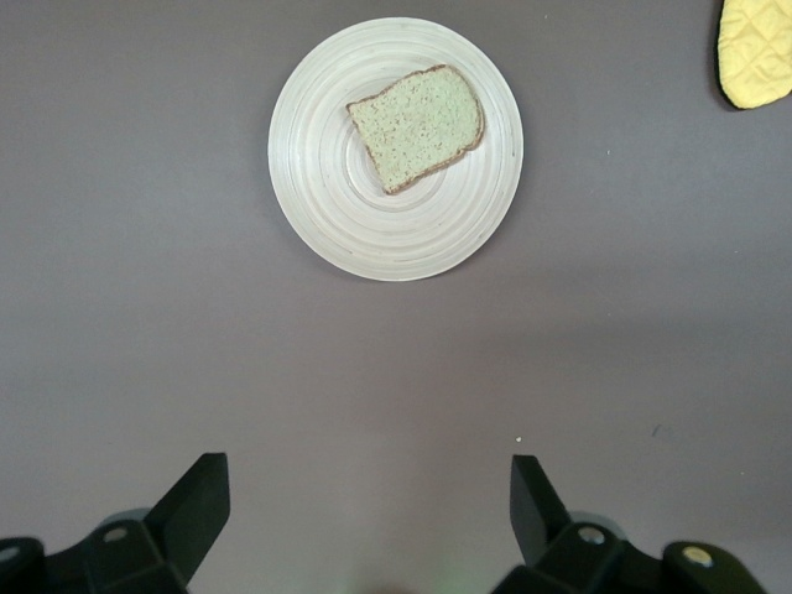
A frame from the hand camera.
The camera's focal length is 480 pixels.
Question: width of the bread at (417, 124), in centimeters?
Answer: roughly 14 cm

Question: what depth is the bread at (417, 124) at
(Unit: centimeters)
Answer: The depth is 57 cm.

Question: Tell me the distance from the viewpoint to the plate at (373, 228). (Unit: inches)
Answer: That's 24 in.

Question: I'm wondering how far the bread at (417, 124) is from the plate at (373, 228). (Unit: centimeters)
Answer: Approximately 14 cm.

